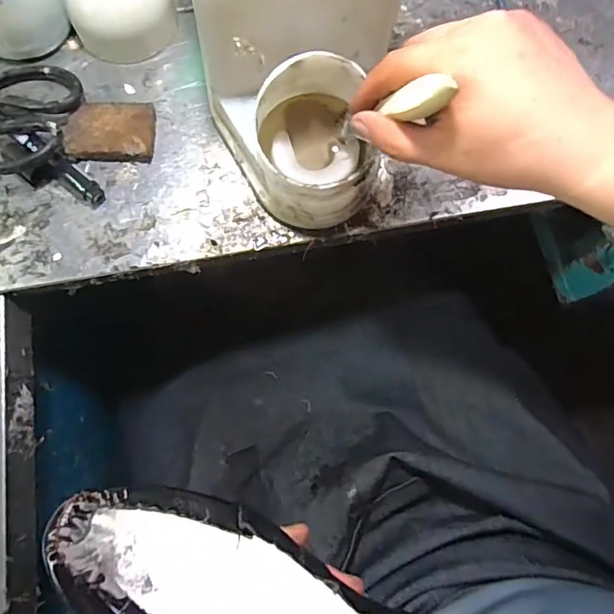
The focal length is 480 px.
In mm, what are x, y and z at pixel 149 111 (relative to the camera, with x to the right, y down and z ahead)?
(-132, -163, 386)

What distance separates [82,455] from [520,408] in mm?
478

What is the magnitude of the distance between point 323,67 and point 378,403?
34.5 centimetres

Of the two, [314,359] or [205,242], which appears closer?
[205,242]

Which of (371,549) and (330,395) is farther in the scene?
(330,395)

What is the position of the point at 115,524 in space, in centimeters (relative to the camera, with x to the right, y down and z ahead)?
(-9.5, 10.7, 24.1)

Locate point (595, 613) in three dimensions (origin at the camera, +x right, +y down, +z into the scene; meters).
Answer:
(0.189, 0.200, 0.344)

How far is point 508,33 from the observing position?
22.7cm

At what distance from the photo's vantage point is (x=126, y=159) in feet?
1.255

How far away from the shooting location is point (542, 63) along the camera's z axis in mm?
228

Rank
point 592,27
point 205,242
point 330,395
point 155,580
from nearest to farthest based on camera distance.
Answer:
point 155,580, point 205,242, point 592,27, point 330,395

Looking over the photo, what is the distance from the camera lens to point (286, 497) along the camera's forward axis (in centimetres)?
46.3

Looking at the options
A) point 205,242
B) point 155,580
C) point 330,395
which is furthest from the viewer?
point 330,395

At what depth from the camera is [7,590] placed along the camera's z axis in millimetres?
332

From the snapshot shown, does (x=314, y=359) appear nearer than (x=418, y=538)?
No

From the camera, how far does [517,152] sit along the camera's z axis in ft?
0.774

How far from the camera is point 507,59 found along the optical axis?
223 mm

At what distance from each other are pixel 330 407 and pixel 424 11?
1.334ft

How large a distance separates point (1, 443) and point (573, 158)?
15.88 inches

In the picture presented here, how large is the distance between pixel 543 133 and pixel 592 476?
13.94 inches

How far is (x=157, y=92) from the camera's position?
0.402 meters

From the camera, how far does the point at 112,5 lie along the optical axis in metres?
0.368

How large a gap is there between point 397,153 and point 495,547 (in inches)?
13.57
